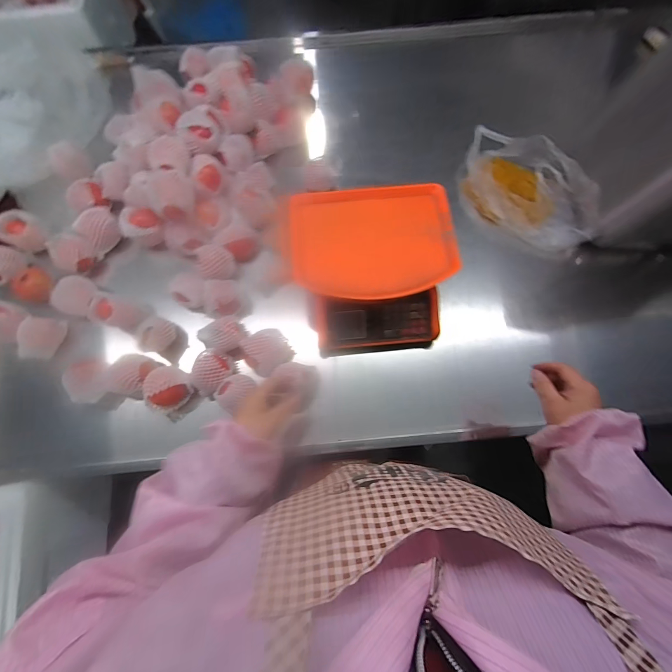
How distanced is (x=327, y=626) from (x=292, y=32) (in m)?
2.825

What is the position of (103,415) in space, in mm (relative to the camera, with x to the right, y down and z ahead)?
(-812, 278, 1124)

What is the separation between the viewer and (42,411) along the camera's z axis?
39.20 inches

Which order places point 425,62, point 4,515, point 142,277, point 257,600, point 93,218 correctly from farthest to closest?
1. point 425,62
2. point 142,277
3. point 93,218
4. point 4,515
5. point 257,600

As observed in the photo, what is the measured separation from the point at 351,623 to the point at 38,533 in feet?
2.105

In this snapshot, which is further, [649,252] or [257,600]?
[649,252]

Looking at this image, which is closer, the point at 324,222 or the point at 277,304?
the point at 324,222

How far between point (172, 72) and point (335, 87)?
3.382ft

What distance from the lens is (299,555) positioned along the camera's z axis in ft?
0.715

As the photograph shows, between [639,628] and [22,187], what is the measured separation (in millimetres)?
1114

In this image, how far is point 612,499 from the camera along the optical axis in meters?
0.348

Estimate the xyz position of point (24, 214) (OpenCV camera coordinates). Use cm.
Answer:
(-63.6, -24.7, 65.8)

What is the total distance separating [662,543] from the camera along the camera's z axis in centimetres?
33.1

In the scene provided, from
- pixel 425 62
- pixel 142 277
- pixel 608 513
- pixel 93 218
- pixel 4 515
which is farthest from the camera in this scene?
pixel 425 62

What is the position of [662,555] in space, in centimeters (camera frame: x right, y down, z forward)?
(32.9, 22.1, 32.4)

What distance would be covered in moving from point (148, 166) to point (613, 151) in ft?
2.983

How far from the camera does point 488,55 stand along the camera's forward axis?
3.950 ft

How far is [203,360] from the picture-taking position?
1.867 ft

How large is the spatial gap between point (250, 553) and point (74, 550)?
587 millimetres

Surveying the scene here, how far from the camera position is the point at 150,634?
18.2 centimetres

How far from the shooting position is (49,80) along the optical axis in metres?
0.750

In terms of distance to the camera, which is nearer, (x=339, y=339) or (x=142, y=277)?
(x=339, y=339)

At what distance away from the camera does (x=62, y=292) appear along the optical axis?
0.607 metres
